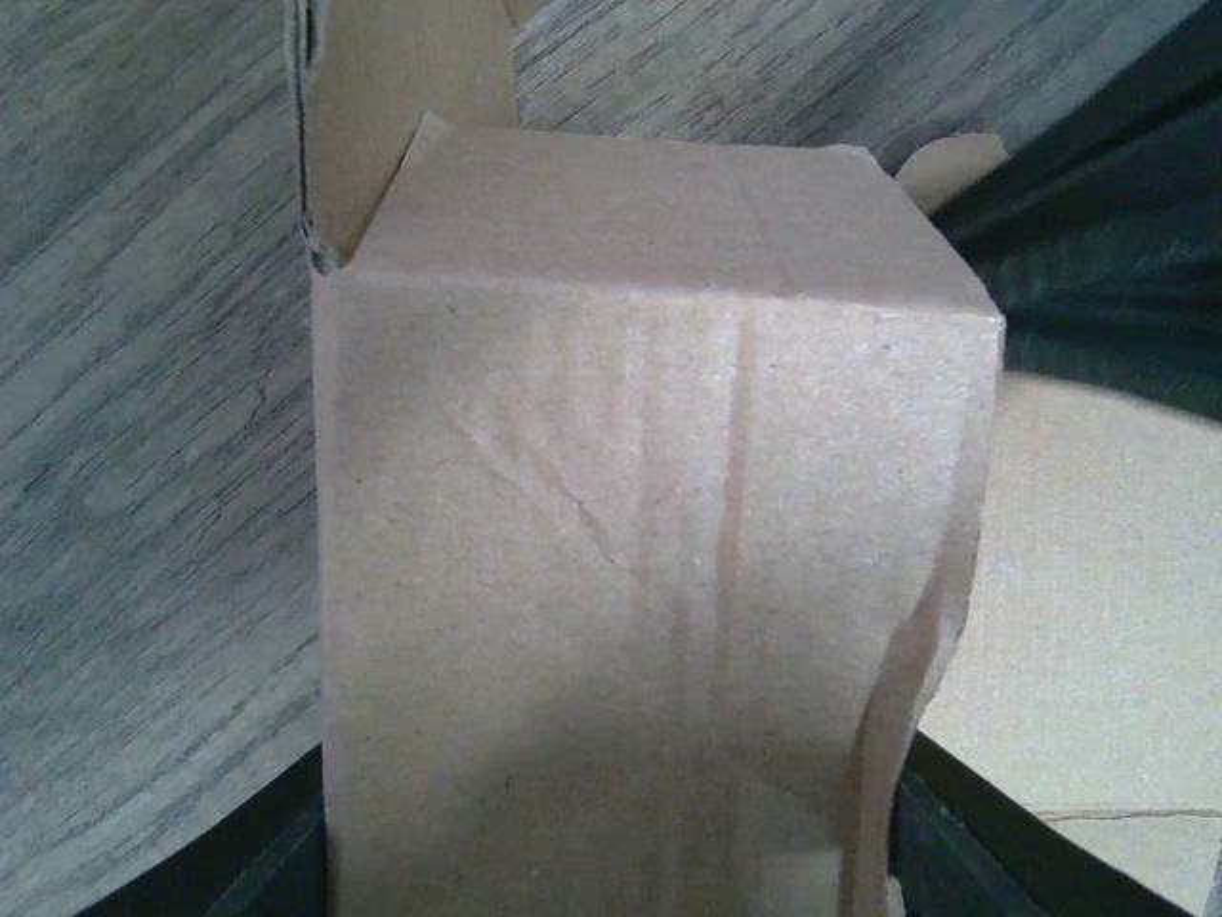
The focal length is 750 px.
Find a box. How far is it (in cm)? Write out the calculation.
Location: (655, 396)
Opposite edges: (317, 457), (984, 457)
Span in pixels = 984 - 317 = 667 px
Real span: about 5.7 cm
Depth = focal length * real span / span in pixels = 750 * 5.7 / 667 = 6.4 cm
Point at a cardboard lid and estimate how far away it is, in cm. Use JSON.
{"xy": [375, 65], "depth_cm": 7.0}
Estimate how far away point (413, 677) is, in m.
0.064
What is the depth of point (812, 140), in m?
0.159
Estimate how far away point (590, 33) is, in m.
0.157
